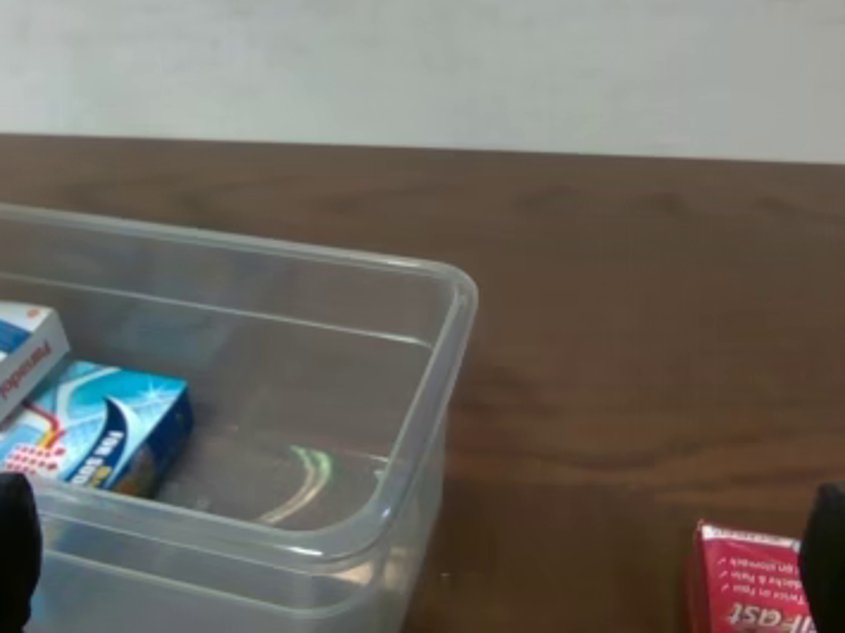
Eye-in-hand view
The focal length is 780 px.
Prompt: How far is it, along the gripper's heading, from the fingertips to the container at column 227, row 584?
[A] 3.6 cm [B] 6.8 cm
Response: [B] 6.8 cm

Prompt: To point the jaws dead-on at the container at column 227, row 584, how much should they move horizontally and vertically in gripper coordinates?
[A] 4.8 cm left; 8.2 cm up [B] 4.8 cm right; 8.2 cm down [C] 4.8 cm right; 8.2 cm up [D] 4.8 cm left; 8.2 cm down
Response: [D] 4.8 cm left; 8.2 cm down

